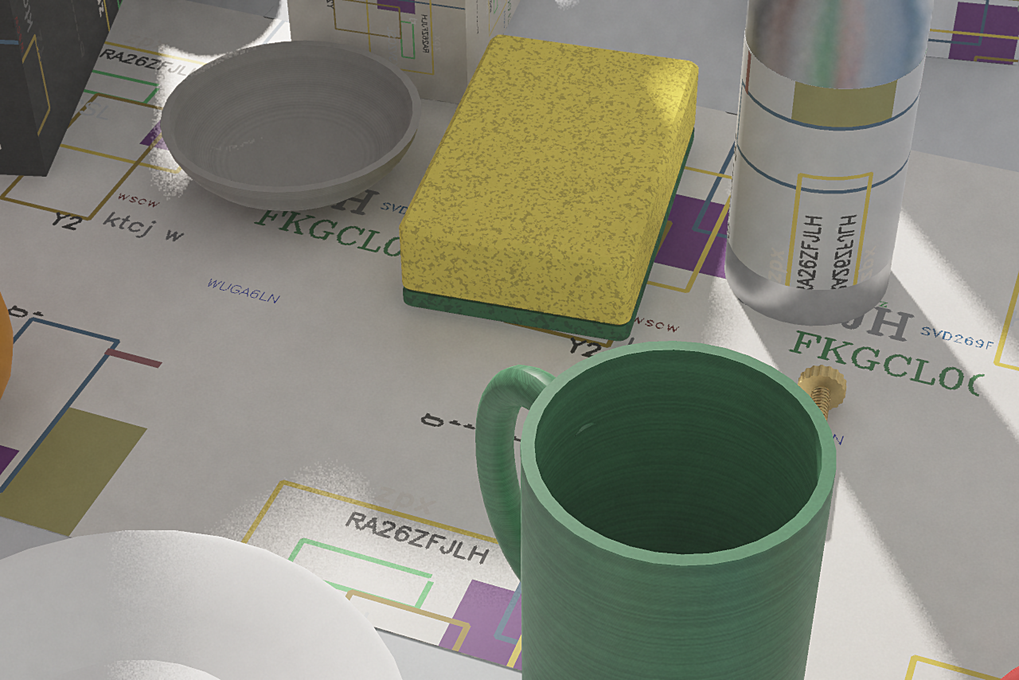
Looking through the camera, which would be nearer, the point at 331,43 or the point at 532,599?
the point at 532,599

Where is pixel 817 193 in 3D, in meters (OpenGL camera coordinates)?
(0.091, 0.043, -0.570)

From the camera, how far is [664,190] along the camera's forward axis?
0.622 metres

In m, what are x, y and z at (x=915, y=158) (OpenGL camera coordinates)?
(0.142, 0.063, -0.669)

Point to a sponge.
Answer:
[551,188]

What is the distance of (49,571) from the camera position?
0.510 m

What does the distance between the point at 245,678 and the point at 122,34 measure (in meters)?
0.321

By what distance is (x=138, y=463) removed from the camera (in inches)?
22.12

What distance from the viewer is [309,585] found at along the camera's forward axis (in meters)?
0.503

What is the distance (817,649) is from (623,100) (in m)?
0.213

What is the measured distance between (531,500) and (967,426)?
213 millimetres

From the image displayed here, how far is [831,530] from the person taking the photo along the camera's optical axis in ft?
1.772

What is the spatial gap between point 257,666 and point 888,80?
0.239m

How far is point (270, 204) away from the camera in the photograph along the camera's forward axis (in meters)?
0.627

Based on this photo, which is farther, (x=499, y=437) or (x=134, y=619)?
(x=134, y=619)

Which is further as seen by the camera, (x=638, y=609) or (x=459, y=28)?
(x=459, y=28)

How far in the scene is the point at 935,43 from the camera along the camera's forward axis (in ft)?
2.333

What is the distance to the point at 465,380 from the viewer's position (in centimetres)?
58.7
